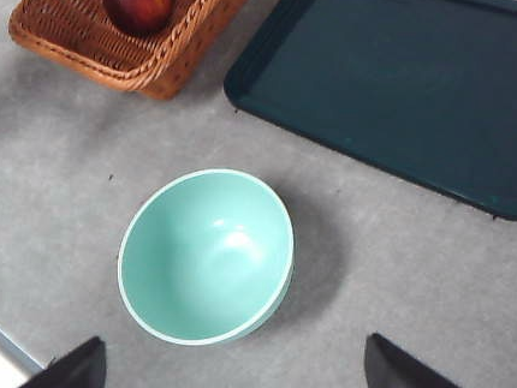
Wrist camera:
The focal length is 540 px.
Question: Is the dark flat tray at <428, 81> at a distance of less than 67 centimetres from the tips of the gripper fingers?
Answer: yes

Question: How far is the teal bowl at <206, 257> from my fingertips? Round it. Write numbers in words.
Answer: twenty-eight centimetres

